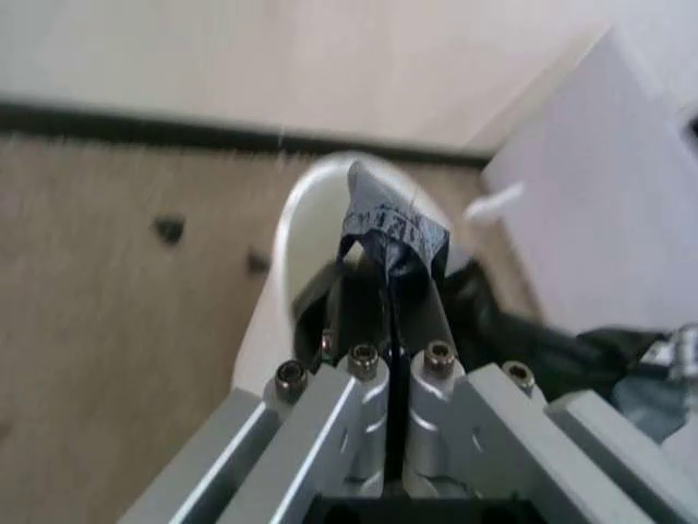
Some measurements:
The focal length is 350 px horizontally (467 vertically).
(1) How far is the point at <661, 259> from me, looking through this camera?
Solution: Approximately 30 inches.
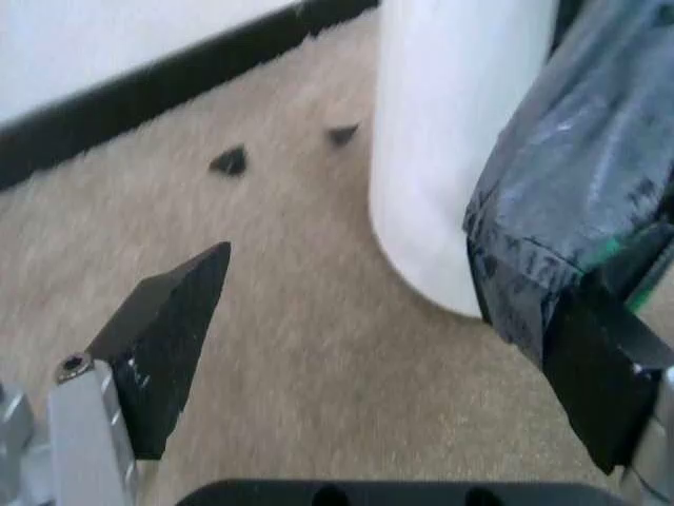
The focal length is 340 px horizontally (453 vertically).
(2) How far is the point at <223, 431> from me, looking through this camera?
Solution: Approximately 10 inches.
